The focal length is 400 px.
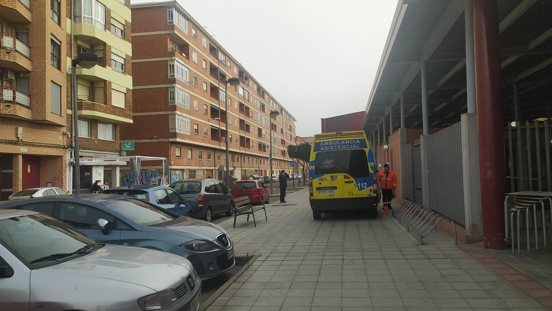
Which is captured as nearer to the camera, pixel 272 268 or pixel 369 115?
pixel 272 268

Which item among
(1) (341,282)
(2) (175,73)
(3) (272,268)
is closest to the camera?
(1) (341,282)

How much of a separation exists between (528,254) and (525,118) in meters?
24.1

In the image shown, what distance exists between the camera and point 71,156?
86.9 ft

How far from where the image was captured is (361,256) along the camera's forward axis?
7.23 meters

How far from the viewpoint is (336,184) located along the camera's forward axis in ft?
40.5

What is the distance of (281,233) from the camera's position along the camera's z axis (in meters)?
10.7

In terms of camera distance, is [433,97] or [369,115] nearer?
[433,97]

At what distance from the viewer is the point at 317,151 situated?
1277 centimetres

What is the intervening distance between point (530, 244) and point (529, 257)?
3.55 feet

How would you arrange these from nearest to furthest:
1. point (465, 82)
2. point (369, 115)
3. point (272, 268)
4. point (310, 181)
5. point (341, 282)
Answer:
point (341, 282), point (272, 268), point (310, 181), point (465, 82), point (369, 115)

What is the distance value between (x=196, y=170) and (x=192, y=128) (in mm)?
5297

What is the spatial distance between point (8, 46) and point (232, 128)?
39.3 metres

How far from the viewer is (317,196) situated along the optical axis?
1255cm

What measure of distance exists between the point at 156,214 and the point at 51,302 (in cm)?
367

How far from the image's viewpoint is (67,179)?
2586 centimetres

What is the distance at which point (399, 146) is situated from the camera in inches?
650

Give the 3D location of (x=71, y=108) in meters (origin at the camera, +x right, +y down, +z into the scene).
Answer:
(-13.74, -3.18, 26.78)

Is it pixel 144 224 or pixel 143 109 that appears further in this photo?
pixel 143 109

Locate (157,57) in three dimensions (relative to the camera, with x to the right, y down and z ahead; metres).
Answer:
(-12.31, -10.10, 41.28)

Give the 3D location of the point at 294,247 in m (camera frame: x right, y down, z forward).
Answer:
(0.40, 1.95, 8.47)

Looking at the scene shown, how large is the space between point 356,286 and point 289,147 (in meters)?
62.7

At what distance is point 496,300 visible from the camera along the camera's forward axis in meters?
4.58
